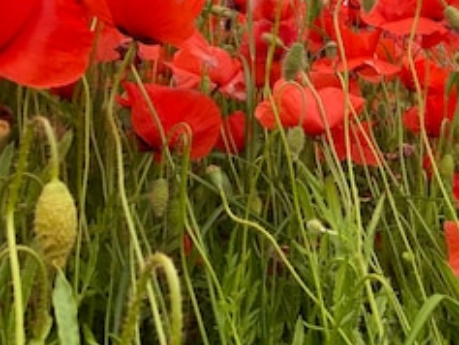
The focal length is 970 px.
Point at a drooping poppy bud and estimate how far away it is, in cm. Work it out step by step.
Position in the image: (55, 223)
Edge pixels: (55, 179), (57, 268)
Size in the image = √((57 - 55)² + (268 - 179)²) = 89 px
Actual size ≈ 2.3 cm
Distance from the camera = focal length · actual size / size in the image = 970 · 2.3 / 89 = 25.1 cm
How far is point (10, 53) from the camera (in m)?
0.268
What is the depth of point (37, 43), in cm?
27.0
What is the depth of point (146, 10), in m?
0.310
